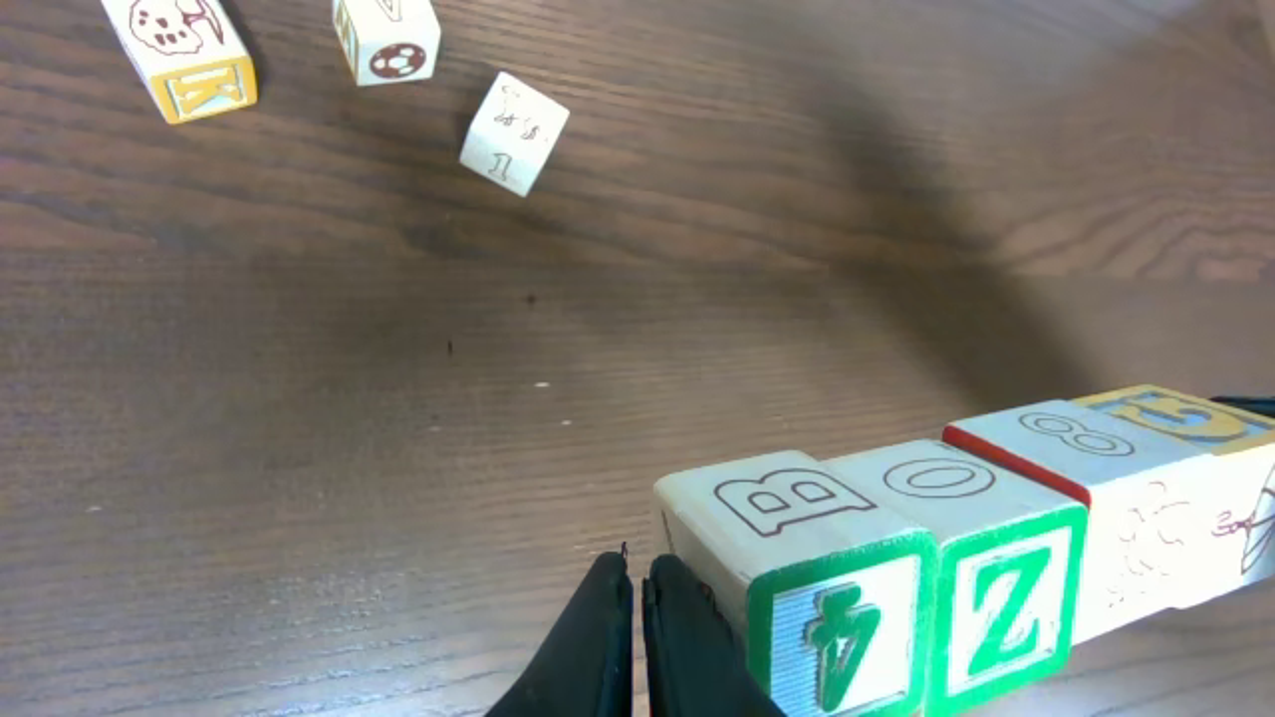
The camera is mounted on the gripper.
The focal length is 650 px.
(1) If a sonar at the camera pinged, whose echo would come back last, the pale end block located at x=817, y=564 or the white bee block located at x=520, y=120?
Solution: The white bee block
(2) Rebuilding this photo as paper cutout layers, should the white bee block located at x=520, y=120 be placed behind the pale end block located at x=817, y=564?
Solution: Yes
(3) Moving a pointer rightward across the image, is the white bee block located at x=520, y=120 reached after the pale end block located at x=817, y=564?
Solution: No
